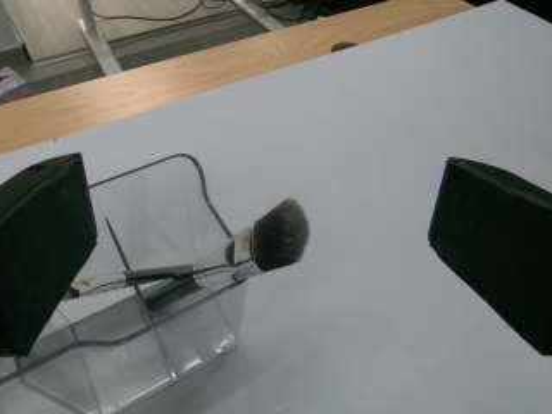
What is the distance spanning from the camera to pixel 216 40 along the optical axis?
68.23 inches

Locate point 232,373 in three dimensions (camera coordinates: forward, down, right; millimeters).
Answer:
(204, 91, -24)

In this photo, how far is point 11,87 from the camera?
1.17 meters

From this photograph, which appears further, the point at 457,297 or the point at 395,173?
the point at 395,173

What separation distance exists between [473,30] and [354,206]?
0.35 m

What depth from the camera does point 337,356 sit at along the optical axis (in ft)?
0.71

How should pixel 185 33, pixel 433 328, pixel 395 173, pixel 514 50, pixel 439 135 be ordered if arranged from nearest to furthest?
pixel 433 328, pixel 395 173, pixel 439 135, pixel 514 50, pixel 185 33

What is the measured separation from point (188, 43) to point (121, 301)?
1.71 metres

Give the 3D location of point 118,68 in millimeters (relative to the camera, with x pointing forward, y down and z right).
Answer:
(1436, -554, -629)

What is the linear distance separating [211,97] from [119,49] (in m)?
1.54

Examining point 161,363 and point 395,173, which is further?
point 395,173

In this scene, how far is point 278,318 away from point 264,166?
0.413 ft

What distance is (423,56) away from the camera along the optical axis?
43.6 centimetres

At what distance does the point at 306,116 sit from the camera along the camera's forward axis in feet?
1.14

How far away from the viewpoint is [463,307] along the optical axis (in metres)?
0.25

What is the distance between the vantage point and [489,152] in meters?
0.34

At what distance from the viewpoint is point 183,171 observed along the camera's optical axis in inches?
6.42

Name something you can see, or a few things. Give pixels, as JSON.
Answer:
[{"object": "clear acrylic organizer", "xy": [161, 259]}]
